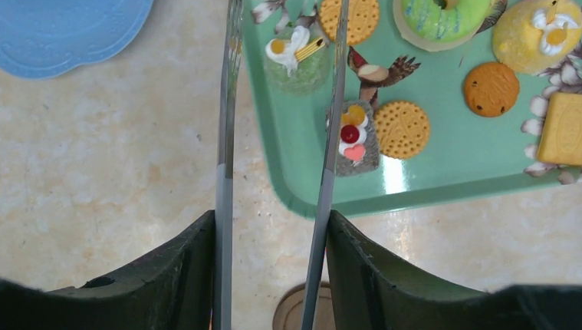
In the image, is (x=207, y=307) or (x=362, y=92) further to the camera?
(x=362, y=92)

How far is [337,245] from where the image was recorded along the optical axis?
0.12 meters

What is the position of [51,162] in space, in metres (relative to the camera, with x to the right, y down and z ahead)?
(-0.237, -0.003, 0.319)

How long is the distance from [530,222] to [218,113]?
0.951 feet

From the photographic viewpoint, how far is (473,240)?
294mm

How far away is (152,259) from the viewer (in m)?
0.09

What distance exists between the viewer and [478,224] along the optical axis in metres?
0.29

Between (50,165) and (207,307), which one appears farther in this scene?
(50,165)

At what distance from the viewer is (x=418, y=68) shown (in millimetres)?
278

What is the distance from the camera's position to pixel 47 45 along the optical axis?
0.30 metres

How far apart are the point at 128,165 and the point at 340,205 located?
8.03 inches

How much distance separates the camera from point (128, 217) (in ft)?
1.05

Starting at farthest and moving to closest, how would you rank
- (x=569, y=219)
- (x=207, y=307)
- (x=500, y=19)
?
(x=569, y=219) > (x=500, y=19) > (x=207, y=307)

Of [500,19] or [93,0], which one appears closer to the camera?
[500,19]

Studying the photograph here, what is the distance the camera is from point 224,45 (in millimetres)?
292

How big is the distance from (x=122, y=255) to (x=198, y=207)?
96 mm

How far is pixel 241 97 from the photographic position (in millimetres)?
298

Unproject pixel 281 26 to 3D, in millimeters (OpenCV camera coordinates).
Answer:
(-8, -118, 283)

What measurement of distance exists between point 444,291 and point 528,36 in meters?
0.26

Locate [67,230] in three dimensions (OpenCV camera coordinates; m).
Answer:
(-0.226, 0.066, 0.326)

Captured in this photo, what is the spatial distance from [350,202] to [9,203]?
13.48 inches

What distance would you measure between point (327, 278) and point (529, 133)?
8.34 inches

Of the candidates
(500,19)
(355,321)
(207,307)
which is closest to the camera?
(355,321)
